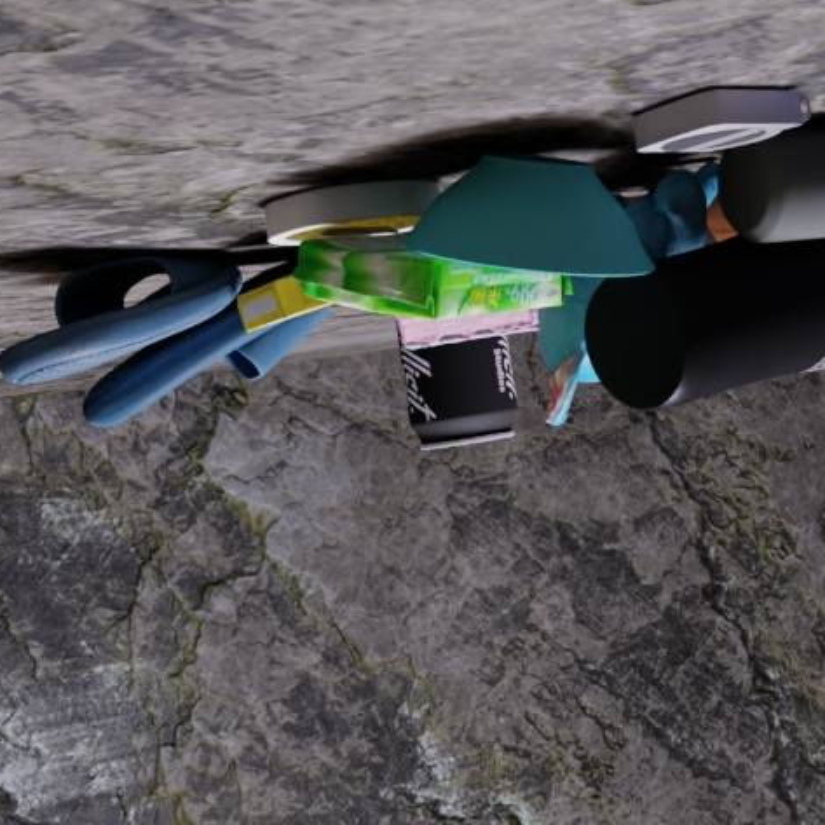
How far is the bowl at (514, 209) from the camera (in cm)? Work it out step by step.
Edge pixels: (403, 239), (653, 265)
Actual span ≈ 11.9 cm
Span in pixels = sqrt((653 - 403)^2 + (265 - 239)^2) = 251 px
Focal length ≈ 1600 px
Depth = focal length * actual span / span in pixels = 1600 * 11.9 / 251 = 75.9 cm
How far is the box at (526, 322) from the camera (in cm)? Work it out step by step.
Edge pixels: (404, 345), (734, 233)
Actual span ≈ 24.0 cm
Span in pixels = sqrt((734 - 404)^2 + (345 - 233)^2) = 348 px
Depth = focal length * actual span / span in pixels = 1600 * 24.0 / 348 = 110.3 cm
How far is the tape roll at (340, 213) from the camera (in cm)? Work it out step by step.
Edge pixels: (264, 217), (436, 197)
Actual span ≈ 9.2 cm
Span in pixels = sqrt((436 - 264)^2 + (217 - 197)^2) = 173 px
Depth = focal length * actual span / span in pixels = 1600 * 9.2 / 173 = 85.1 cm
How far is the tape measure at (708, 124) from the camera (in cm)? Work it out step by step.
Edge pixels: (633, 139), (805, 96)
Actual span ≈ 8.1 cm
Span in pixels = sqrt((805 - 633)^2 + (139 - 96)^2) = 177 px
Depth = focal length * actual span / span in pixels = 1600 * 8.1 / 177 = 73.2 cm
